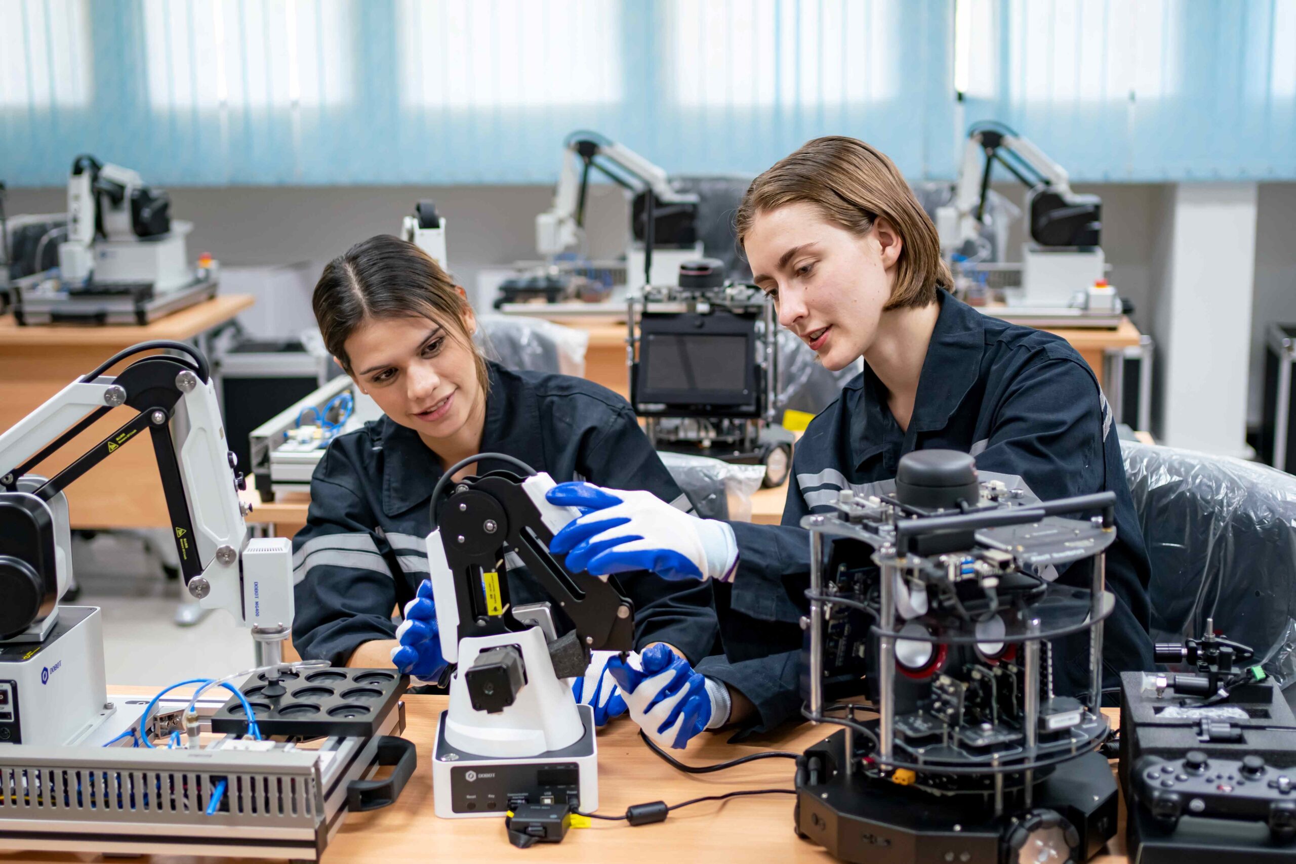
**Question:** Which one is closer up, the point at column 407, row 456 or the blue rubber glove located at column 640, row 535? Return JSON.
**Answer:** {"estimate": "blue rubber glove located at column 640, row 535"}

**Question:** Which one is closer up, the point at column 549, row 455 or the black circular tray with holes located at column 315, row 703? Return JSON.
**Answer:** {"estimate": "black circular tray with holes located at column 315, row 703"}

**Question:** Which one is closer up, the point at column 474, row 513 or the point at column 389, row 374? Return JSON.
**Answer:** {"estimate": "point at column 474, row 513"}

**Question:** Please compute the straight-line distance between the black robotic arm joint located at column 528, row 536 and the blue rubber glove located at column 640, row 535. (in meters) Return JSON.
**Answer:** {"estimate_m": 0.12}

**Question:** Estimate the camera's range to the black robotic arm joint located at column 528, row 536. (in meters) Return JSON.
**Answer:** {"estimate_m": 1.97}

